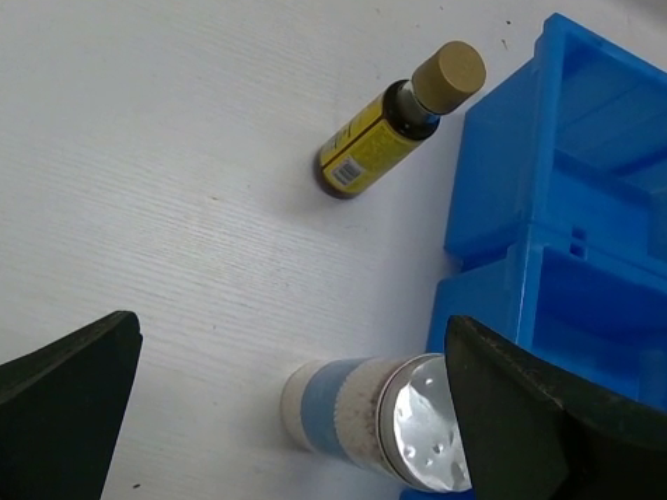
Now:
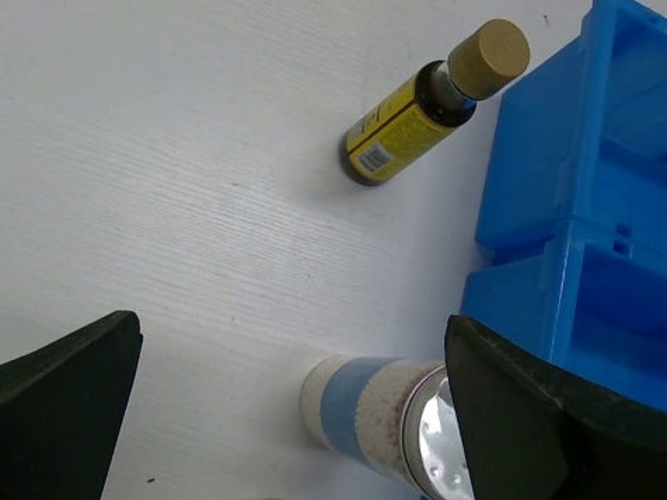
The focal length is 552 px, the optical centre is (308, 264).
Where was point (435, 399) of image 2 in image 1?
[407, 388]
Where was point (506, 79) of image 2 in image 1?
[465, 95]
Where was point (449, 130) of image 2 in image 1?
[415, 144]
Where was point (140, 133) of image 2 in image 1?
[123, 150]
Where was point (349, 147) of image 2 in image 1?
[323, 162]
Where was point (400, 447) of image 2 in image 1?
[376, 436]
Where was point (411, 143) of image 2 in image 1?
[380, 156]
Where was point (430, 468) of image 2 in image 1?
[404, 451]
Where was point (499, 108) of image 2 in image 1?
[463, 126]
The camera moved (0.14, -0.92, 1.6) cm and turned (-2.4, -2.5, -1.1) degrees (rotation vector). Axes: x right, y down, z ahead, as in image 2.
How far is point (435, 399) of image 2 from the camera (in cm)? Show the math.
Match in image 1: (407, 388)
Lens distortion: small
Without the rotation = (407, 388) rotated by (2.4, 2.5, 1.1) degrees = (429, 367)
Parallax in y = 367 - 399 = -32 px
Pixels from centre = 367 - 264 = 103 px
Depth = (focal length * move down - pixels from centre * move ahead) / parallax = (552 * (-0.92) - 103 * 1.6) / (-32) = (-507.84 - 164.8) / (-32) = -672.64 / (-32) = 21.0 cm
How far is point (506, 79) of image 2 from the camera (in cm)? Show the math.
Match in image 1: (465, 95)
Lens distortion: small
Without the rotation = (465, 95) rotated by (2.4, 2.5, 1.1) degrees = (497, 70)
Parallax in x = 497 - 506 = -9 px, too small to triangulate
Depth: about 24.7 cm
